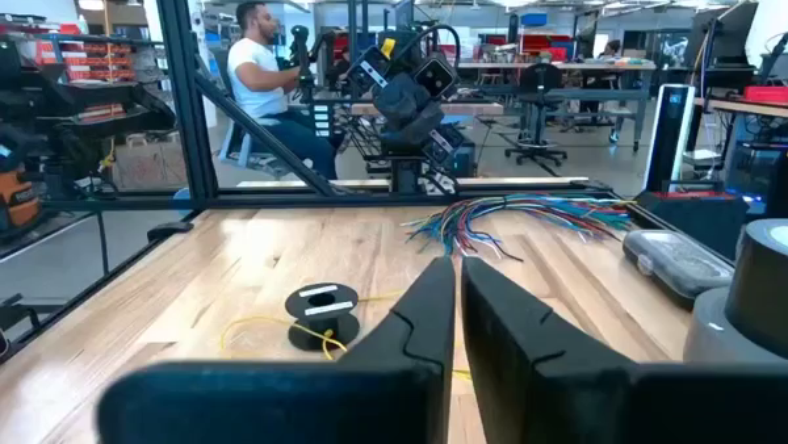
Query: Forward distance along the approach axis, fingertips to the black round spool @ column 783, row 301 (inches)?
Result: 5.8 in
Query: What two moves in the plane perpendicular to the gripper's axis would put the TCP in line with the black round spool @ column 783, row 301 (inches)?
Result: right: 9.2 in; down: 4.2 in
